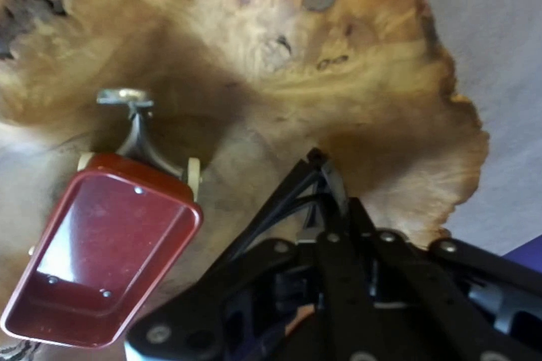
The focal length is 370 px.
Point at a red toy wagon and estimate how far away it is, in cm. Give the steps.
Pixel: (109, 246)
Opposite edges: (57, 204), (177, 257)
Size in pixels = √((177 - 57)² + (257 - 204)²) = 131 px
Physical size ≈ 5.1 cm
Distance from the camera = focal length × physical size / size in pixels = 370 × 5.1 / 131 = 14.4 cm
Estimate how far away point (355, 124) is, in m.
0.153
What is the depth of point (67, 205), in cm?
13.7
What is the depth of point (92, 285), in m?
0.170
